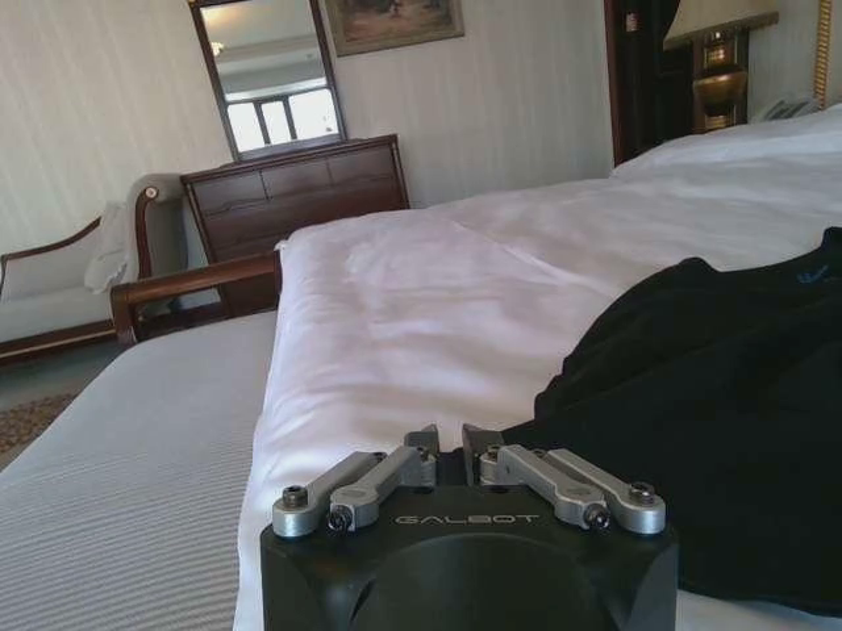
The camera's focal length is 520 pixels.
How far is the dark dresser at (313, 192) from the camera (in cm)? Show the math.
Physical size ≈ 112.2 cm
Edges: (196, 219), (402, 173)
Size in the image = √((402 − 196)² + (219 − 173)²) = 211 px
Distance = focal length × physical size / size in the image = 520 × 112.2 / 211 = 276.5 cm
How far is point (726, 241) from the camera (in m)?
0.59
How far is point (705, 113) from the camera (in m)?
2.35
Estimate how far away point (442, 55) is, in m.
3.20
